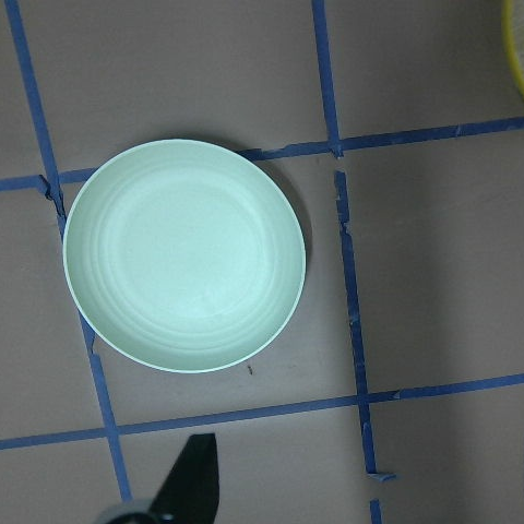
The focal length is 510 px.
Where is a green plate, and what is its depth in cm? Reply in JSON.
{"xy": [185, 242], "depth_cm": 44.1}
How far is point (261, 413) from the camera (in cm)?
48.6
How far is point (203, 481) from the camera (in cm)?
13.2
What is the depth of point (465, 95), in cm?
42.8
